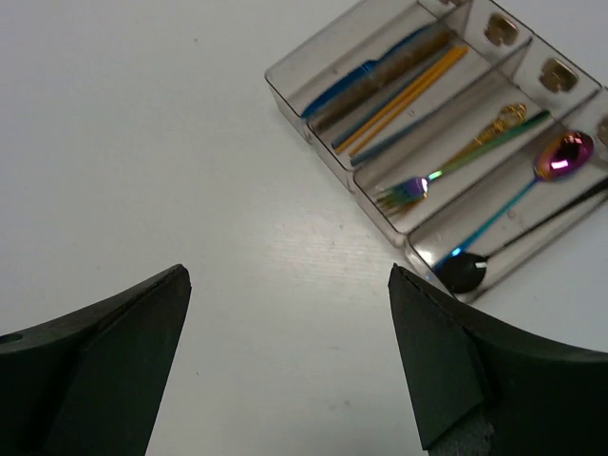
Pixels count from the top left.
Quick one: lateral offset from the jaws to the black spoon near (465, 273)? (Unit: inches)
right: 6.4 in
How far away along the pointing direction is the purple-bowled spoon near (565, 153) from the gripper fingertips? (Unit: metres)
approximately 0.213 m
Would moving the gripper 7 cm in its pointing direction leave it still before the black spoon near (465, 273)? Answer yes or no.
yes
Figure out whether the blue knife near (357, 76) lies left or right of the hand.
right
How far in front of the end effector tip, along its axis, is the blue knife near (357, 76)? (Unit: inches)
approximately 13.3 in
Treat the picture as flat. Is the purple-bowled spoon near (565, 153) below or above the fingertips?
above
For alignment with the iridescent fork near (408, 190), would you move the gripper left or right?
right
